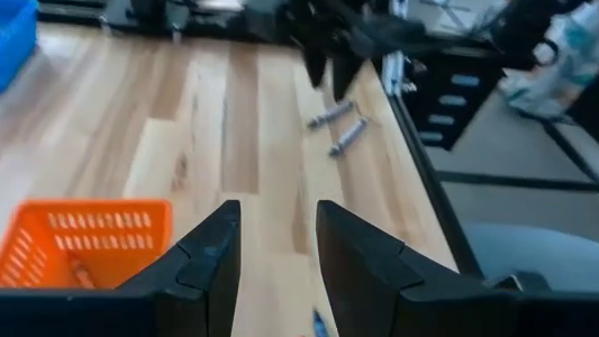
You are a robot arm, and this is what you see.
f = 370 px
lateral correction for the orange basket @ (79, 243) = Left.
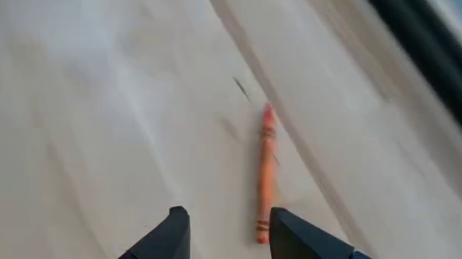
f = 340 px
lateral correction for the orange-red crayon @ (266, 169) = Right.
